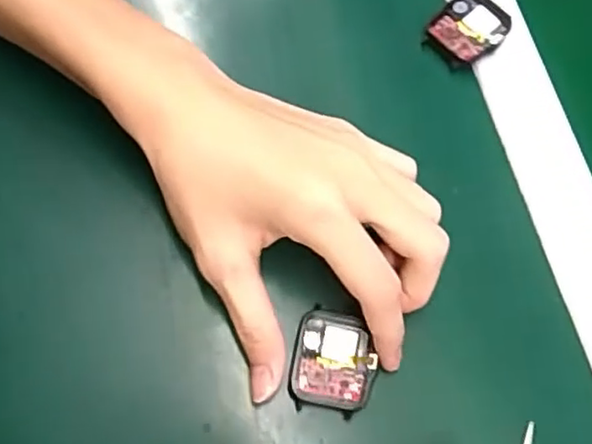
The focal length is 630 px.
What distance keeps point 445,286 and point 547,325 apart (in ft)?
0.175

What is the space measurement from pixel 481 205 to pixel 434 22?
112mm

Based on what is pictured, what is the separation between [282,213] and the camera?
10.26 inches

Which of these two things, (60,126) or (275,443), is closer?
(275,443)

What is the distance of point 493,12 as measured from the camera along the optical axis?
1.206ft

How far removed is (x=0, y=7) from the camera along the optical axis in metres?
0.296

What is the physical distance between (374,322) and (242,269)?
62 mm

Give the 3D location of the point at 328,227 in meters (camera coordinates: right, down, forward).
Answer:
(0.013, 0.002, 0.258)

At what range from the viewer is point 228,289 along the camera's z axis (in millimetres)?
277

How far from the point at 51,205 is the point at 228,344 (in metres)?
0.111

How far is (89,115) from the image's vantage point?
32.2cm

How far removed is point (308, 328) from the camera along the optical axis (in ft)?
0.976

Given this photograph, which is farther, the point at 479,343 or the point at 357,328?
the point at 479,343

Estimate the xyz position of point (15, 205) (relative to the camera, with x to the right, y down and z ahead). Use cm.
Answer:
(-13.7, -0.8, 30.8)

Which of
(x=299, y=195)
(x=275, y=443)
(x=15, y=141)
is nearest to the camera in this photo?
(x=299, y=195)

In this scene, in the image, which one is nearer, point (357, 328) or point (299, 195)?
point (299, 195)

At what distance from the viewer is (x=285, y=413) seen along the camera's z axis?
0.966 ft

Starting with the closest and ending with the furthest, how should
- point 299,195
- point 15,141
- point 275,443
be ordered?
1. point 299,195
2. point 275,443
3. point 15,141

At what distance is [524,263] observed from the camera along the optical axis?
32.7 centimetres

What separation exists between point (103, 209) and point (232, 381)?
0.345ft

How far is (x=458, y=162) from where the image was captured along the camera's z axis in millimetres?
347

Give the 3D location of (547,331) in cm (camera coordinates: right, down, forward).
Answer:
(12.7, 5.6, 31.9)

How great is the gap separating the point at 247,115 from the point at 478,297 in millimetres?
154
